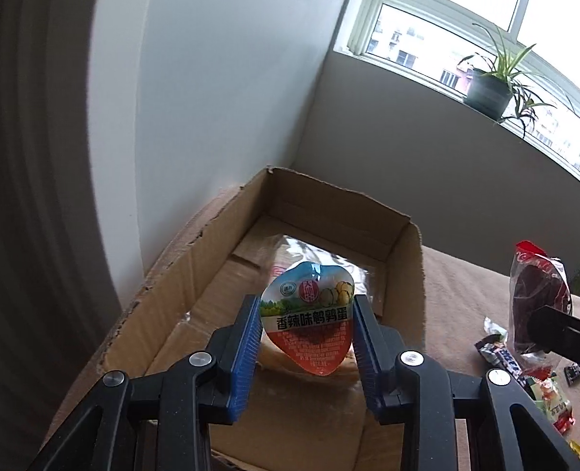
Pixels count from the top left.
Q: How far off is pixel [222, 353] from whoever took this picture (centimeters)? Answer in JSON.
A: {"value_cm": 8.5}
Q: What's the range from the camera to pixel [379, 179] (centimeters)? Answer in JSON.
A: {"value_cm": 75.1}
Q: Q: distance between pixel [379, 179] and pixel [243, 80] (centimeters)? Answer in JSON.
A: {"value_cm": 56.2}
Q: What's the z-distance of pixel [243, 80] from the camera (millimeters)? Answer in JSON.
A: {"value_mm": 267}
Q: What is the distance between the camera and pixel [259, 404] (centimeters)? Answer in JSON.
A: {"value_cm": 17.6}
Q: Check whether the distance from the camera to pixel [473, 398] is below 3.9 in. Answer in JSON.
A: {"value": true}
